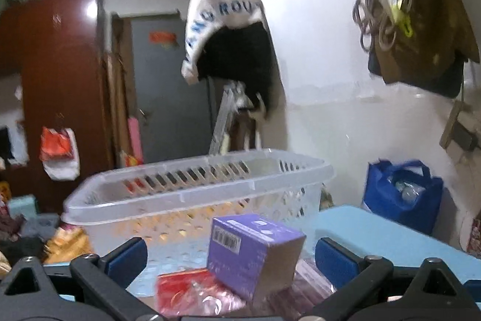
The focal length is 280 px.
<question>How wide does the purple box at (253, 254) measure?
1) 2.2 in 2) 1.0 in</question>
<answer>1</answer>
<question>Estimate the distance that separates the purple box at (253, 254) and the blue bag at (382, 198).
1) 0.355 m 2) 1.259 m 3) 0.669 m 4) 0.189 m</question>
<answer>3</answer>
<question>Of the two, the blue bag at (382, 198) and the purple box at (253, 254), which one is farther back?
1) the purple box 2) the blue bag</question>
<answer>2</answer>
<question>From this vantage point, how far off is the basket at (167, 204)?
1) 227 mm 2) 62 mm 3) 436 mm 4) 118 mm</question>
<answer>1</answer>
